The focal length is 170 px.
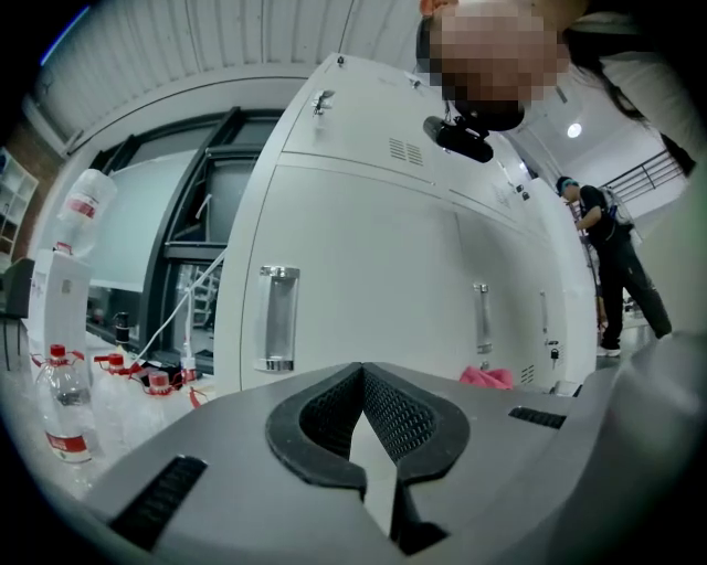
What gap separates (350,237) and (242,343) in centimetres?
16.3

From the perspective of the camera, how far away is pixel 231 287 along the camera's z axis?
0.483 ft

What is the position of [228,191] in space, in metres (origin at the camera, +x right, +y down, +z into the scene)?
(-0.996, -0.695, 1.006)

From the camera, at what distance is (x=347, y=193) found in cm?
20.3

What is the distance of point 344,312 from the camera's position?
6.74 inches

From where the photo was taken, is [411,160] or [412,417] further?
[411,160]

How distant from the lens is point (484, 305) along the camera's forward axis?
0.729 feet

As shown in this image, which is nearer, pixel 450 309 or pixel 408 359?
pixel 408 359

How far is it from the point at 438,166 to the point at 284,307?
36.2cm

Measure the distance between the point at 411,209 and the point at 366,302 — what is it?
0.501ft

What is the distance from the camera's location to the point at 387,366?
0.098 m

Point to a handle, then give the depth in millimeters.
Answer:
[276, 318], 154 millimeters

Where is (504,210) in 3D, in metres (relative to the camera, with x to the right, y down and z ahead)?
(0.359, -0.173, 0.308)

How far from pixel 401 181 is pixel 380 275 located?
161 mm

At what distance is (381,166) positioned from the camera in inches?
9.08

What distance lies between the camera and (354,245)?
0.190m

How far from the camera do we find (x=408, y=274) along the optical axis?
0.653 feet

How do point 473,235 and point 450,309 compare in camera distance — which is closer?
point 450,309
